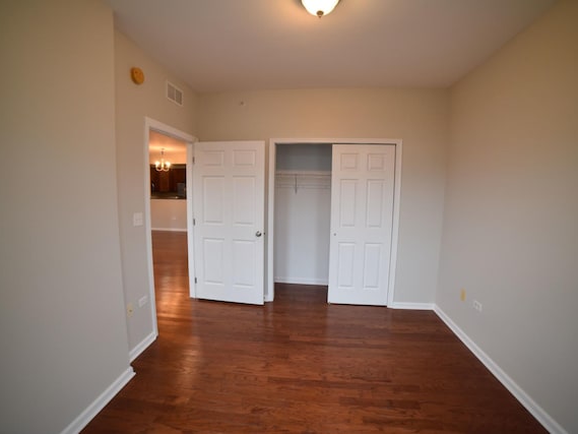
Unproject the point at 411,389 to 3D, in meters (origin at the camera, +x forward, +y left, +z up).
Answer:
(1.59, -0.90, -1.26)

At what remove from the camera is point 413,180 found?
259cm

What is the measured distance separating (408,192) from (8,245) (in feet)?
10.5

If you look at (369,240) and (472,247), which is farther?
(369,240)

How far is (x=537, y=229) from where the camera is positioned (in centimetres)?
147

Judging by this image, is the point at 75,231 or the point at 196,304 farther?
the point at 196,304

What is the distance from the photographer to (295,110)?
8.68ft

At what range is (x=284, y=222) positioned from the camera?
11.2 feet

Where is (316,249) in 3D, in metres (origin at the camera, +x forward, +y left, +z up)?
(3.40, -0.43, -0.51)

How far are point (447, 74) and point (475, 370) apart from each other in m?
2.75

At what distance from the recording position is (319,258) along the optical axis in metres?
3.41

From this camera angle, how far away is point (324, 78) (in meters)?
2.37

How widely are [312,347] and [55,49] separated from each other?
8.91 ft

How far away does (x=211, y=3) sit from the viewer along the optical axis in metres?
1.44

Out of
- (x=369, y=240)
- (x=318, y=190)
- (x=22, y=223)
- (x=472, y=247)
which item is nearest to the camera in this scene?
(x=22, y=223)

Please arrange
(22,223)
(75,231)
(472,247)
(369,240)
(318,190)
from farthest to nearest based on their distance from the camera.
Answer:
(318,190) > (369,240) > (472,247) > (75,231) > (22,223)

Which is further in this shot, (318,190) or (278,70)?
(318,190)

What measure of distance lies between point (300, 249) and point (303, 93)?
216cm

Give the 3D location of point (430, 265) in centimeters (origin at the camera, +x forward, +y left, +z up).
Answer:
(266, -173, -60)

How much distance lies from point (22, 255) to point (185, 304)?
76.7 inches

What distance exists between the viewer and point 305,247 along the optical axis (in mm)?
3417

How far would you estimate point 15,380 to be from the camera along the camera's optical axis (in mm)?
1035

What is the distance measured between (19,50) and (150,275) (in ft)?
5.59
